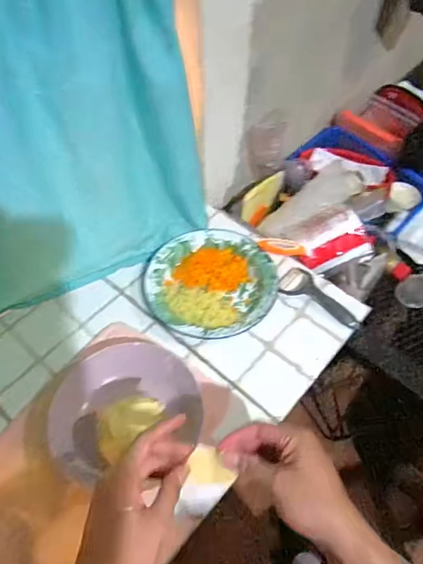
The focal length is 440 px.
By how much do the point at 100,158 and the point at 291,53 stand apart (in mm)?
555

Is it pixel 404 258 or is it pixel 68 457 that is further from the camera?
pixel 404 258

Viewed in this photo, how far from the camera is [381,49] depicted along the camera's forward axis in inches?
43.71

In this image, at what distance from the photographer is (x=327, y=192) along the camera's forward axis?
807 mm

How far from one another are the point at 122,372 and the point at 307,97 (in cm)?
74.6

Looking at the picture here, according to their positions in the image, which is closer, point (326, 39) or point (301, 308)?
point (301, 308)

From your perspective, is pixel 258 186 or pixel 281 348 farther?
pixel 258 186

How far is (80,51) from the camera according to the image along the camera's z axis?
460mm

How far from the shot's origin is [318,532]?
383mm

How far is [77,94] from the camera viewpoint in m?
0.489

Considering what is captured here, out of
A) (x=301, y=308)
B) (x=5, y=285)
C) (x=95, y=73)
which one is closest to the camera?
(x=95, y=73)

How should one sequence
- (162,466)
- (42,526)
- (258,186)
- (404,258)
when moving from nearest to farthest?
(162,466)
(42,526)
(258,186)
(404,258)

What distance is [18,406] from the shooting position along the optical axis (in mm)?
639

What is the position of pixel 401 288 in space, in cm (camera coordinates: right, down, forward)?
(40.7, 1.3, 94.6)

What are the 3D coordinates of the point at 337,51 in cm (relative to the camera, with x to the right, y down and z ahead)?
(28.3, -52.0, 99.3)

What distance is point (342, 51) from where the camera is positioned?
1004 mm

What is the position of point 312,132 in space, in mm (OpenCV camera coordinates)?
(253, -374, 1101)

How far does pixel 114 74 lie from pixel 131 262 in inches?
12.86

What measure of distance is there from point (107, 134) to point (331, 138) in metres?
0.703

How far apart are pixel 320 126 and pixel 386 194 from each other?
0.262 meters

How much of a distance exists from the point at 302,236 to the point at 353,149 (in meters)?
0.357

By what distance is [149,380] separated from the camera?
24.56 inches

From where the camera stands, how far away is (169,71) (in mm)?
552
